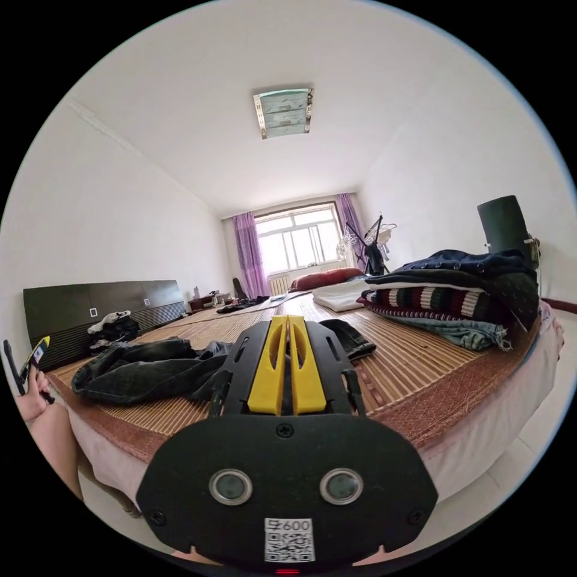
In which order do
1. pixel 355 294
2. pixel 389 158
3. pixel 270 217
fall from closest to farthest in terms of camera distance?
pixel 355 294, pixel 389 158, pixel 270 217

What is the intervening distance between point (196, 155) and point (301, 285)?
9.130 feet

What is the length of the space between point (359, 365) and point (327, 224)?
524.9 centimetres

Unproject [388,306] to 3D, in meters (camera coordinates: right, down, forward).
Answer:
(0.263, 0.031, 0.400)

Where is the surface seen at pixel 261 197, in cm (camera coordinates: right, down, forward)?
(-71.0, -256.4, 399.5)

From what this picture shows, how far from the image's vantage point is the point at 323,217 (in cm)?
484.8

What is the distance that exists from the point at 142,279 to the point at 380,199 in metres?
4.89

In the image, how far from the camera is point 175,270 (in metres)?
2.40

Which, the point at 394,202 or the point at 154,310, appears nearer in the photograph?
the point at 154,310

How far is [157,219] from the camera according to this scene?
1966 millimetres

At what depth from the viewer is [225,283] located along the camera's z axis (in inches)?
167.86

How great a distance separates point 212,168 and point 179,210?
0.99 m

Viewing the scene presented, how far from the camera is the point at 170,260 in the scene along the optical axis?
89.70 inches

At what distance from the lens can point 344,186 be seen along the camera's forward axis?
4078mm

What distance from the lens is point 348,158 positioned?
2.83 metres

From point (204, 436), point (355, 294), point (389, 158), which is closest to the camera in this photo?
point (204, 436)

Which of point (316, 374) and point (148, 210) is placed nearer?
point (316, 374)

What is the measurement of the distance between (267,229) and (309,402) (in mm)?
5274

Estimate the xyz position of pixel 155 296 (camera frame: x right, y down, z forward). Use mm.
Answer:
(-1762, 22, 1825)

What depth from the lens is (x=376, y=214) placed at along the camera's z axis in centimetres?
375.7

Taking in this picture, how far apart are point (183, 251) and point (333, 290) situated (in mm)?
2872

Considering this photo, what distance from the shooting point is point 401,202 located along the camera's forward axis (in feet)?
8.82

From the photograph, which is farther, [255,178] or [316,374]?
[255,178]
